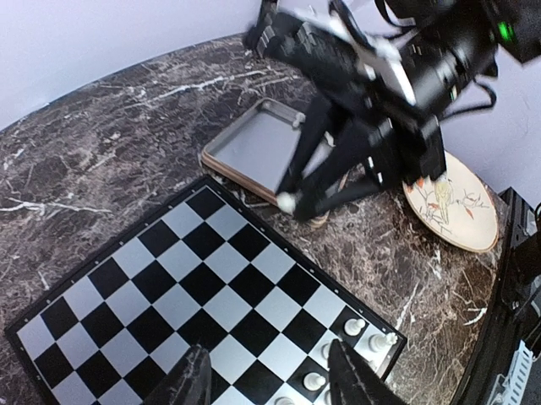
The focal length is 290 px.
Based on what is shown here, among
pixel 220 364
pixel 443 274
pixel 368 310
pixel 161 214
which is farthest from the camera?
pixel 443 274

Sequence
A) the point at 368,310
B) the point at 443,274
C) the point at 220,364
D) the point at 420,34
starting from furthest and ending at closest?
the point at 443,274, the point at 368,310, the point at 220,364, the point at 420,34

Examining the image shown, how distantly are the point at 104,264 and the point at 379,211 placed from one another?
326 mm

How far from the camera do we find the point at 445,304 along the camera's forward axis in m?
0.29

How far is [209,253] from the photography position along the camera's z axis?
10.57 inches

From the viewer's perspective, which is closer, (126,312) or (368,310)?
(126,312)

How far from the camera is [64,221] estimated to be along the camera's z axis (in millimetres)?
273

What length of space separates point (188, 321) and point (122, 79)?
0.42 m

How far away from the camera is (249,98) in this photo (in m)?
0.45

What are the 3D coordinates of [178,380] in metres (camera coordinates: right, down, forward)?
(-0.023, 0.049, 0.068)

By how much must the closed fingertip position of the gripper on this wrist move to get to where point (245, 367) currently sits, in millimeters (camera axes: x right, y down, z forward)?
(-17, 81, 121)

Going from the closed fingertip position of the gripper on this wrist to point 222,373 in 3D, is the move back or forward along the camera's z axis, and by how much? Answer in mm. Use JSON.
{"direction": "forward", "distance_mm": 115}

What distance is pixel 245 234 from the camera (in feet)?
0.95

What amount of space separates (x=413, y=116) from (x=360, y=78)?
3.8 centimetres

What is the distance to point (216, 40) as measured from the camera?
574 millimetres

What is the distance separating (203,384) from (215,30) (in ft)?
2.31

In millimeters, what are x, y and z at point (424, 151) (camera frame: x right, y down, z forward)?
(99, -32, 158)

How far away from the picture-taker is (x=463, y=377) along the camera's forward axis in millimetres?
236

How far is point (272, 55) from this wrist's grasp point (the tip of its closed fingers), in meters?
0.12

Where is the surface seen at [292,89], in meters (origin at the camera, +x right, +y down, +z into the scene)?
(0.052, -0.206, 0.492)

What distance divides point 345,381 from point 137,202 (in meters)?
0.29

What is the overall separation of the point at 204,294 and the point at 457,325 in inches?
11.67

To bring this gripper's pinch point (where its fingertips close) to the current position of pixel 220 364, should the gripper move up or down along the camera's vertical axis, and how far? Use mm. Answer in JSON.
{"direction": "down", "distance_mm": 77}

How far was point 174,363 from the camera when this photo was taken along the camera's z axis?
0.671 ft

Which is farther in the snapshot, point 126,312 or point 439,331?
point 439,331

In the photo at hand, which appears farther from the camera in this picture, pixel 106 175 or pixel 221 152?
pixel 221 152

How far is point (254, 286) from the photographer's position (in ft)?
0.84
